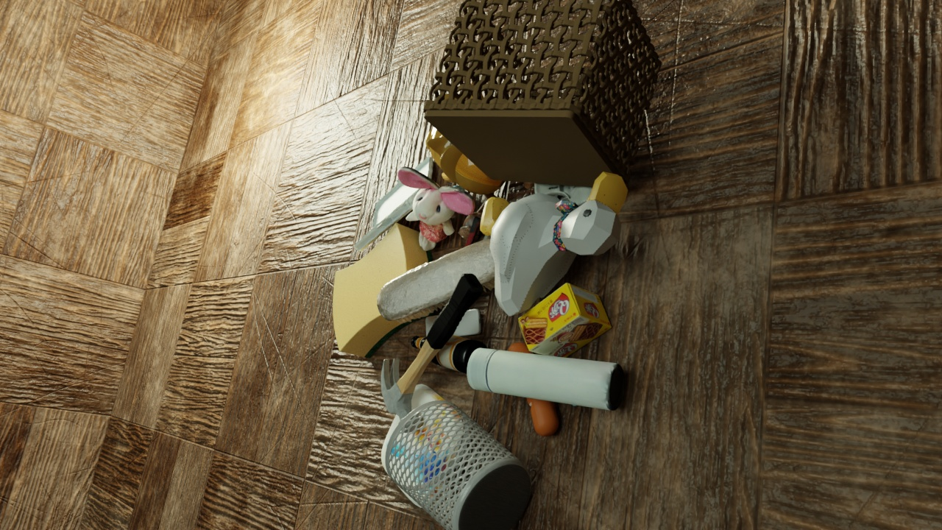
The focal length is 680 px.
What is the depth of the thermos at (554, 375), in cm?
98.7
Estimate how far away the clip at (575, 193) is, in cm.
109.4
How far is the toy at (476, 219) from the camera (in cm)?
126.4
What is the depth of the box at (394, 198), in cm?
145.3
